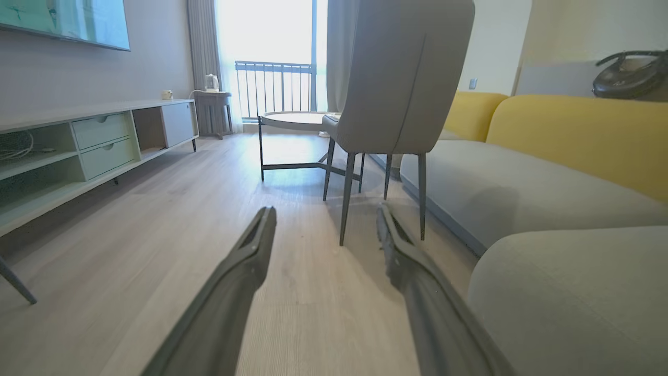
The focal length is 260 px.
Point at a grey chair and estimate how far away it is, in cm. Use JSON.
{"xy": [397, 78], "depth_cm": 86.5}
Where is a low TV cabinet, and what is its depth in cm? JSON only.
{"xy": [78, 152], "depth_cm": 117.6}
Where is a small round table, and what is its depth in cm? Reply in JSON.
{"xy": [293, 120], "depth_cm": 151.2}
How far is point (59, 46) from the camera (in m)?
1.409
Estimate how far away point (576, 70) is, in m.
1.547
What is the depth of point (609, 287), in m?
0.407
